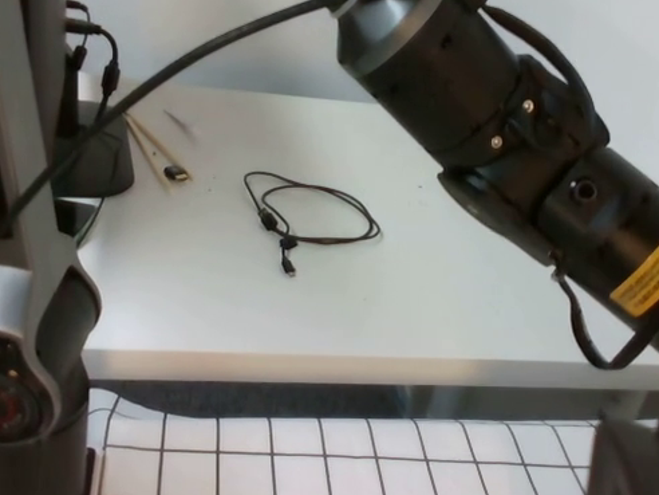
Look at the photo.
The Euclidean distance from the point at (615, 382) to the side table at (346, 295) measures 25 centimeters.
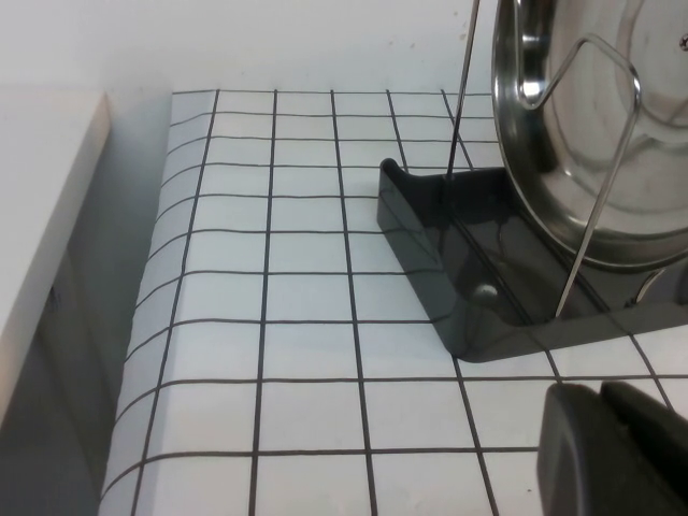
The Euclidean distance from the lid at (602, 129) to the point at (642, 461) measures 35 centimeters.
